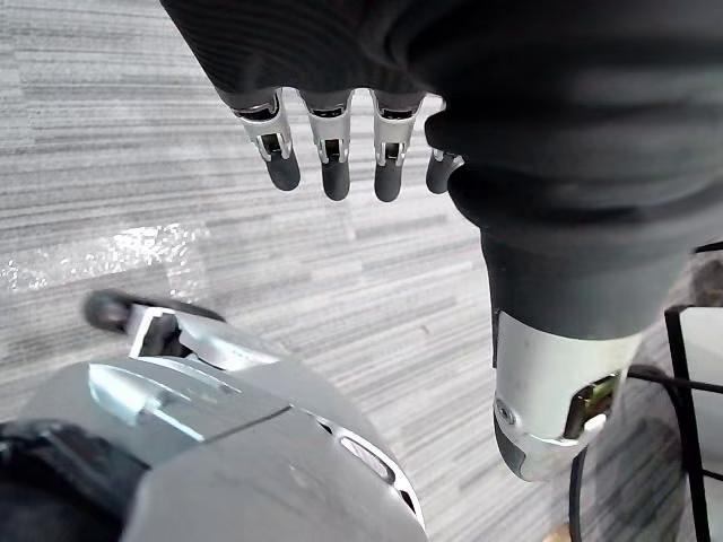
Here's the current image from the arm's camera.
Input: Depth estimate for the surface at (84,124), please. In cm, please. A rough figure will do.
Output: 48 centimeters
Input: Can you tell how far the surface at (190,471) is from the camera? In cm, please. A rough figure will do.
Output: 12 centimeters
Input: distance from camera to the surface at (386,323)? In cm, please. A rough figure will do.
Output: 71 centimeters
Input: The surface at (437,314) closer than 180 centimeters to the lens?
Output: Yep
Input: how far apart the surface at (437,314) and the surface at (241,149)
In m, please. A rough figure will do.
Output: 0.51 meters
